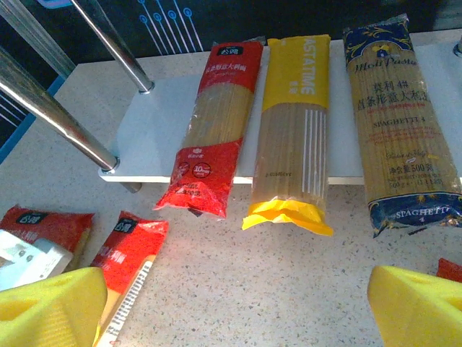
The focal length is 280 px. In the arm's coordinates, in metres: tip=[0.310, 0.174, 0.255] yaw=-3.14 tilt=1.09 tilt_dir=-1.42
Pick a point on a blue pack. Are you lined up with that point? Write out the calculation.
Blue pack: at (401, 123)
Where the gripper would land if lowered straight down: (302, 343)
Gap right in the image ≈ 0.129 m
Gap up in the image ≈ 0.178 m
Image right, in the arm's axes = (cos(yaw), sin(yaw)) = (cos(-3.14), sin(-3.14)) = (-1.000, -0.002)
Image up, in the arm's axes = (-sin(yaw), cos(yaw)) = (0.002, -1.000)
Move = gap right × image right + gap up × image up = 0.129 × (-1.000, -0.002) + 0.178 × (0.002, -1.000) = (-0.129, -0.178) m
New position = tip + move = (0.310, 0.174) + (-0.129, -0.178) = (0.181, -0.004) m
Length of the move = √((-0.129)² + (-0.178)²) = 0.220 m
Lined up (within 0.02 m)? 0.220 ≥ 0.02, so no
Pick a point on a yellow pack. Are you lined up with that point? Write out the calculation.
Yellow pack: at (292, 130)
Where the gripper would land if lowered straight down: (302, 343)
Gap right in the image ≈ 0.025 m (as if seen from straight overhead; perspective puts the point's pixel left of the landing spot)
Gap up in the image ≈ 0.194 m
Image right, in the arm's axes = (cos(yaw), sin(yaw)) = (cos(-3.14), sin(-3.14)) = (-1.000, -0.002)
Image up, in the arm's axes = (-sin(yaw), cos(yaw)) = (0.002, -1.000)
Move = gap right × image right + gap up × image up = 0.025 × (-1.000, -0.002) + 0.194 × (0.002, -1.000) = (-0.025, -0.194) m
New position = tip + move = (0.310, 0.174) + (-0.025, -0.194) = (0.285, -0.020) m
Length of the move = √((-0.025)² + (-0.194)²) = 0.196 m
Lined up (within 0.02 m)? 0.196 ≥ 0.02, so no
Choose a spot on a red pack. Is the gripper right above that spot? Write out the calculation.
Red pack: at (217, 130)
Where the gripper would land if lowered straight down: (302, 343)
Gap right in the image ≈ -0.062 m
Gap up in the image ≈ 0.216 m
Image right, in the arm's axes = (cos(yaw), sin(yaw)) = (cos(-3.14), sin(-3.14)) = (-1.000, -0.002)
Image up, in the arm's axes = (-sin(yaw), cos(yaw)) = (0.002, -1.000)
Move = gap right × image right + gap up × image up = -0.062 × (-1.000, -0.002) + 0.216 × (0.002, -1.000) = (0.062, -0.216) m
New position = tip + move = (0.310, 0.174) + (0.062, -0.216) = (0.372, -0.042) m
Length of the move = √(0.062² + (-0.216)²) = 0.225 m
Lined up (within 0.02 m)? 0.225 ≥ 0.02, so no
